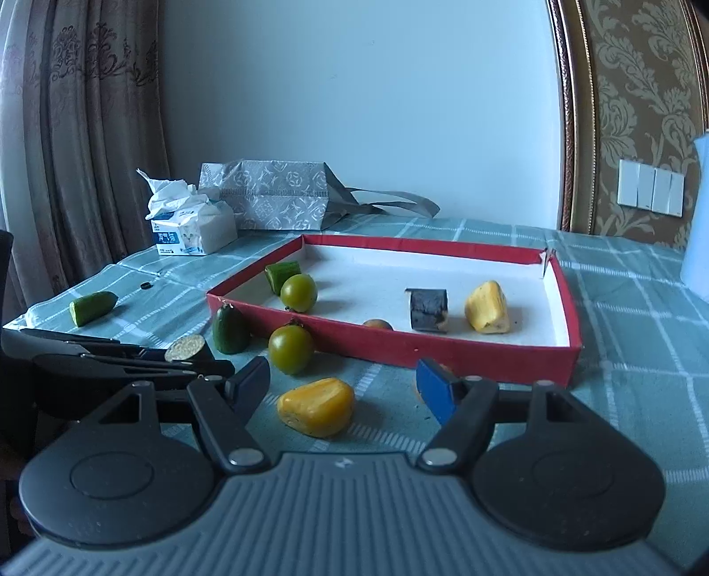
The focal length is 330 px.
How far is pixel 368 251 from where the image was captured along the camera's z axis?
41.6cm

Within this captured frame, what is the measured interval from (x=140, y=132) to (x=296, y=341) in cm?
116.7

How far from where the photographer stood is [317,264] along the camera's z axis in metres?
0.423

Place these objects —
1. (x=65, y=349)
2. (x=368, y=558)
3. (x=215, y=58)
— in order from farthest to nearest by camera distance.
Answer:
(x=215, y=58)
(x=65, y=349)
(x=368, y=558)

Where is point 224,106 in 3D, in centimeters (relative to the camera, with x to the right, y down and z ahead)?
(-37.4, -55.9, 89.8)

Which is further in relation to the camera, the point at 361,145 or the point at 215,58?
the point at 215,58

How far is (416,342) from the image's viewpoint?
21.3cm

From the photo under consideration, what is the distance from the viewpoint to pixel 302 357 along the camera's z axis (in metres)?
0.229

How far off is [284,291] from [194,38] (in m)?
1.110

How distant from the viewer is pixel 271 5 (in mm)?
691

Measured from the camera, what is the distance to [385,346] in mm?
227

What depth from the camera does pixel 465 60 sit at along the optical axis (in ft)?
1.875

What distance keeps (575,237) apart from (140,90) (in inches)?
55.04

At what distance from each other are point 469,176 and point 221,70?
82.2 centimetres

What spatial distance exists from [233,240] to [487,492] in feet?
1.915

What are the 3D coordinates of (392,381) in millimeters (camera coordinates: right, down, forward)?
(35, 69, 222)

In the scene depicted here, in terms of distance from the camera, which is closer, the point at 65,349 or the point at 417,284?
the point at 65,349

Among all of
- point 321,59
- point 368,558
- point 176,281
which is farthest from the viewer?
point 321,59

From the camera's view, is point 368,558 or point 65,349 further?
point 65,349

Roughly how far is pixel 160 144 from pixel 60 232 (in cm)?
52.3

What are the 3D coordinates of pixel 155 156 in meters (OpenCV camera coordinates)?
(-0.702, -0.474, 1.036)

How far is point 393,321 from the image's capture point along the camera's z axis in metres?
0.292

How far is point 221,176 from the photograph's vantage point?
0.593 m
